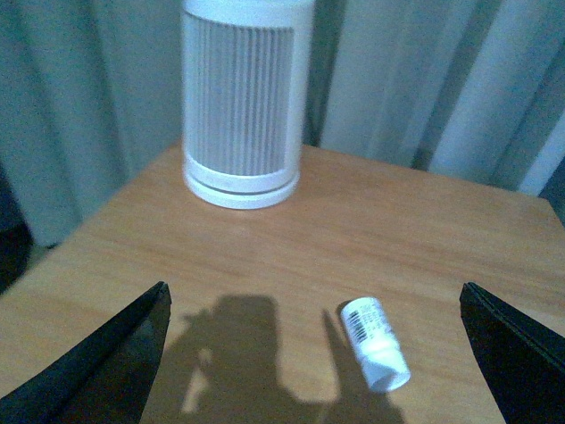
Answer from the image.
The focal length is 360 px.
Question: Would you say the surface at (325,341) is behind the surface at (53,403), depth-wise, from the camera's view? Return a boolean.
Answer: True

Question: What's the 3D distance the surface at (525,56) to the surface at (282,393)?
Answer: Approximately 45.0 cm

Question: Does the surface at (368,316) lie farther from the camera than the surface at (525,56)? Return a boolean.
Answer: False

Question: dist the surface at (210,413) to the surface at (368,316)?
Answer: Approximately 11.4 cm

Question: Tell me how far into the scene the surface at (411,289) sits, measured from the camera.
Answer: Approximately 29.2 cm

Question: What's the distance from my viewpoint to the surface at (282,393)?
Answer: Approximately 21.8 cm

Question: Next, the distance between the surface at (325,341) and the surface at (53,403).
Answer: Approximately 20.8 cm

